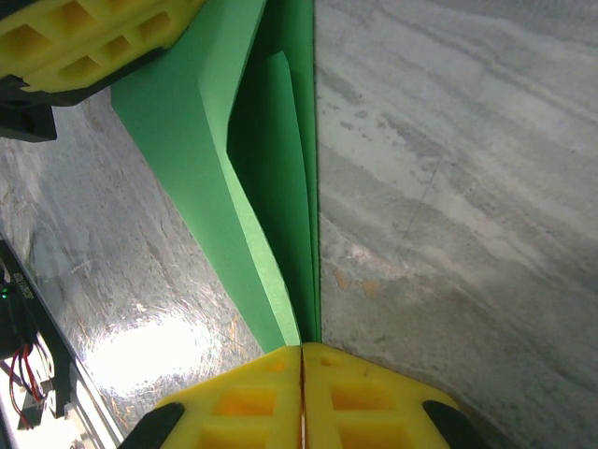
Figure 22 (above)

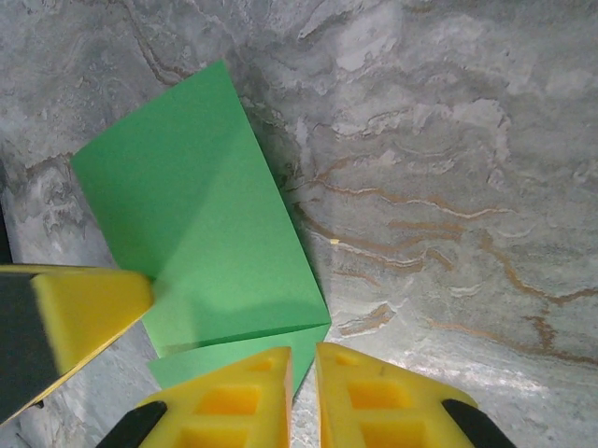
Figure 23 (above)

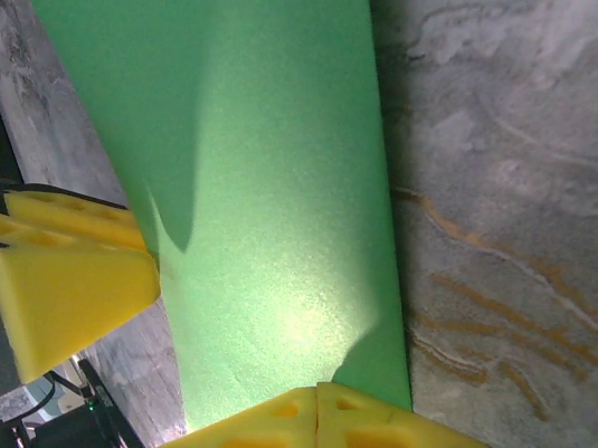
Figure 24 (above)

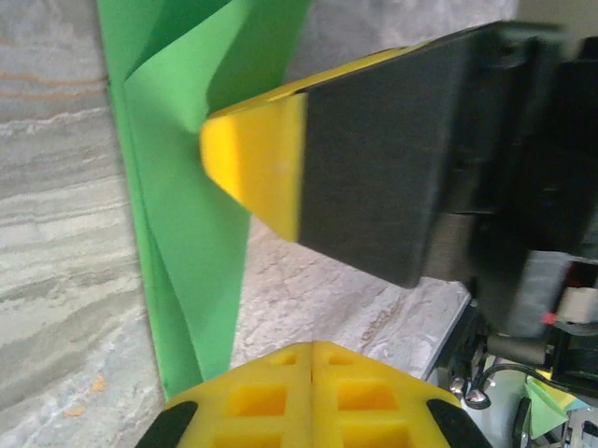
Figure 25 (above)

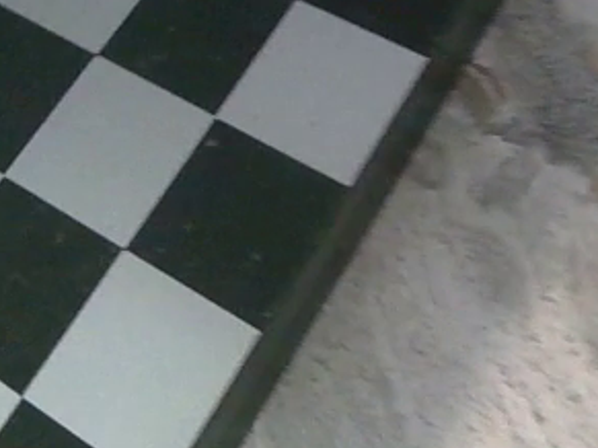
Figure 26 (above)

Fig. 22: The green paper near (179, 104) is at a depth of 11.6 centimeters.
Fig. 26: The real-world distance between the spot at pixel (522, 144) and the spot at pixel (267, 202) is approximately 8.5 centimeters.
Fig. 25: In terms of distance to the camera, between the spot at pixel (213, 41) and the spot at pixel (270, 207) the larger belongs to the spot at pixel (213, 41).
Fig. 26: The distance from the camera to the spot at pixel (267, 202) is 19.9 centimeters.
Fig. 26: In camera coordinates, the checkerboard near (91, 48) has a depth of 22.1 centimeters.
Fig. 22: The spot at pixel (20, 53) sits 8.3 centimeters from the camera.
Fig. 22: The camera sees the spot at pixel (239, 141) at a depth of 10.0 centimeters.
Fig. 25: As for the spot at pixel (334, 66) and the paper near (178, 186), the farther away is the spot at pixel (334, 66).
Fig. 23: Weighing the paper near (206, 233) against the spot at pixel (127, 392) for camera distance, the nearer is the paper near (206, 233).
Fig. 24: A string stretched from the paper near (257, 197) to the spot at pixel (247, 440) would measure 4.3 centimeters.
